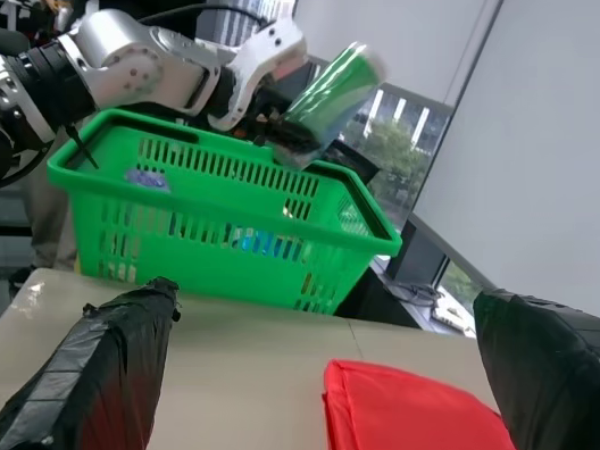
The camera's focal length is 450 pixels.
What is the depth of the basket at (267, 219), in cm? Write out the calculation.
Real span ≈ 37.0 cm
Endpoints: (66, 187), (401, 241)
Span in pixels = sqrt((401 - 66)^2 + (241 - 187)^2) = 339 px
Depth = focal length * real span / span in pixels = 450 * 37.0 / 339 = 49.1 cm
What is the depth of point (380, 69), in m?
0.46
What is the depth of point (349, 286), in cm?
56.1
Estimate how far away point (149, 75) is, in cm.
34.2
